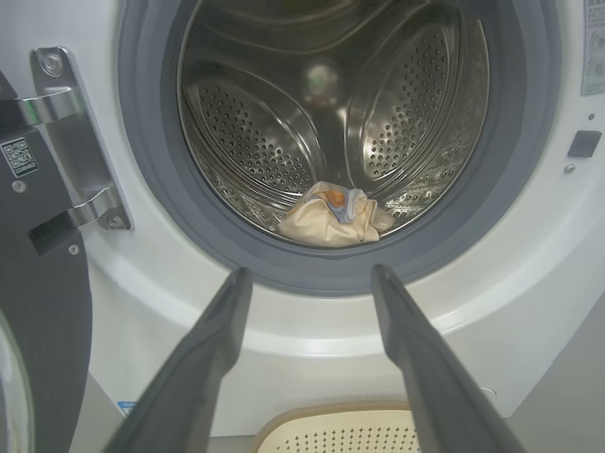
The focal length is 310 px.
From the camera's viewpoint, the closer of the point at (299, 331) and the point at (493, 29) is the point at (493, 29).
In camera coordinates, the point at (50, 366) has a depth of 206mm.
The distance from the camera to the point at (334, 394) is 386mm.
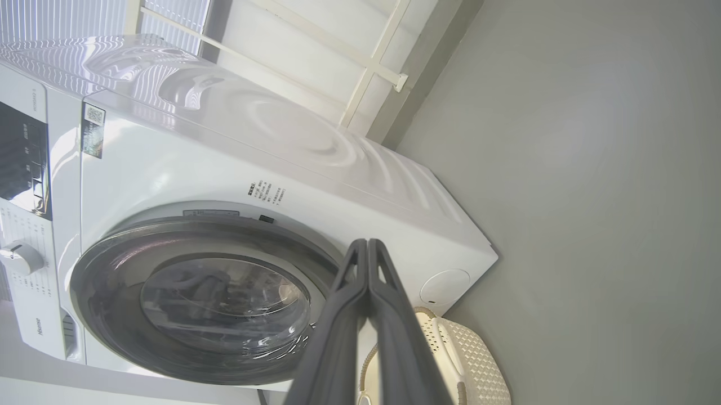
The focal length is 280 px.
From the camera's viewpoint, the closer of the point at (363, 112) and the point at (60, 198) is the point at (60, 198).
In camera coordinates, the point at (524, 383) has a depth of 418mm.
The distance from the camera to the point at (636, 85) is 407mm.
